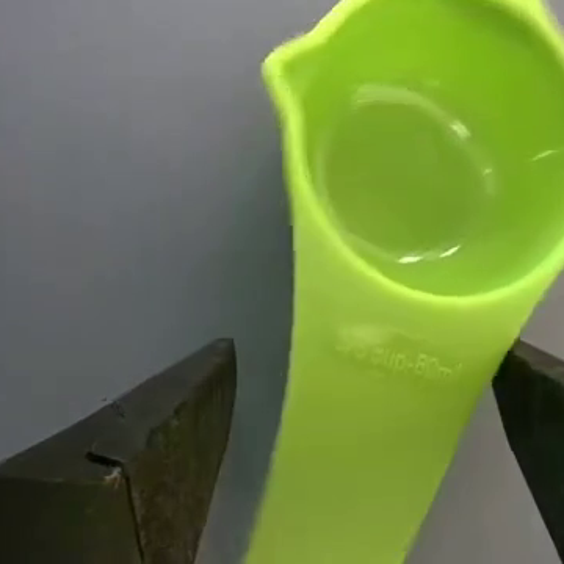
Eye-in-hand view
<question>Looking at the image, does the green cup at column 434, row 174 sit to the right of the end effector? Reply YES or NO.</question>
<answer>YES.</answer>
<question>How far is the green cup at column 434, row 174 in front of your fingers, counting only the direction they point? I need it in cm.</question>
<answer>3.1 cm.</answer>
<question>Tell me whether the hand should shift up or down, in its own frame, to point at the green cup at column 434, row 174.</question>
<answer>Up.</answer>
